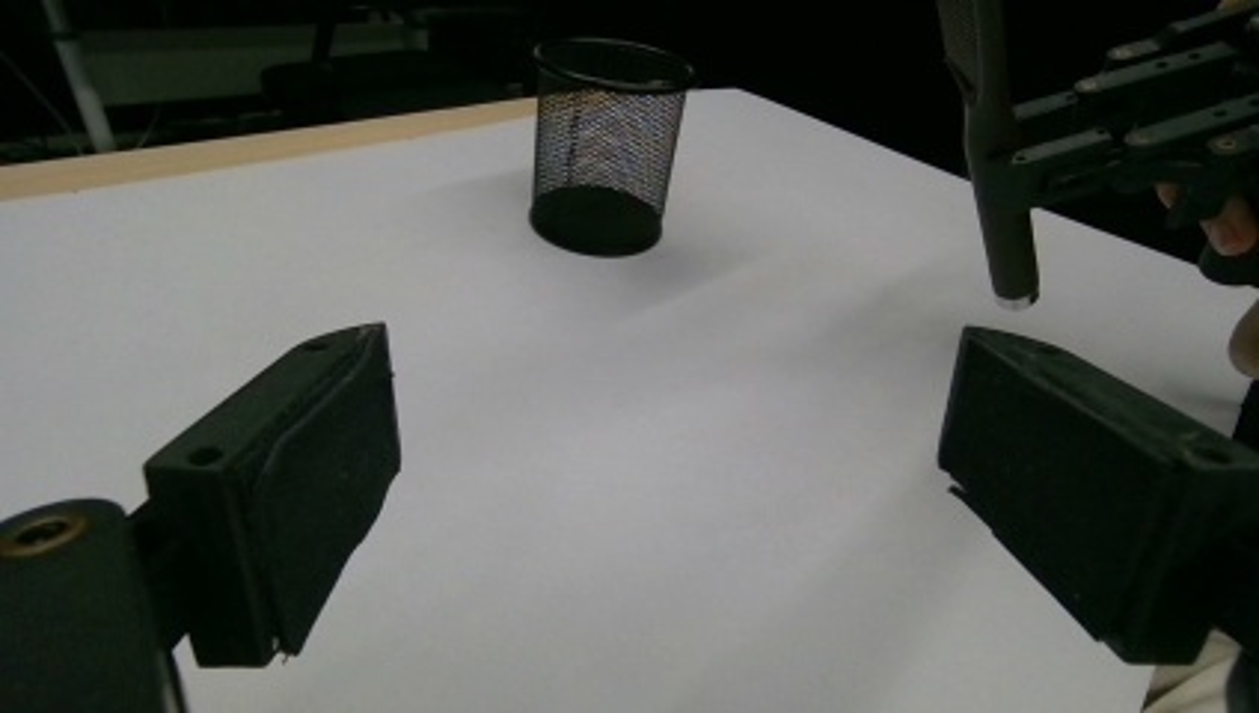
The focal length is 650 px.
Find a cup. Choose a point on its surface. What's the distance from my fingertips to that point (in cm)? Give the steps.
Where the fingertips would meet: pixel (686, 368), depth ≈ 11.2 cm
Cup: pixel (619, 215), depth ≈ 36.5 cm
Ahead = object depth − fingertip depth = 36.5 − 11.2 = 25.3 cm
Right of the fingertips ≈ -1.5 cm
Down from the fingertips ≈ -8.2 cm
Total distance = √(ahead² + right² + down²) = √(25.3² + (-1.5)² + (-8.2)²) = 26.6 cm
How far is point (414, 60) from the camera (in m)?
1.312
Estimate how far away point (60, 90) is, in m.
1.354
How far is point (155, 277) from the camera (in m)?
0.302
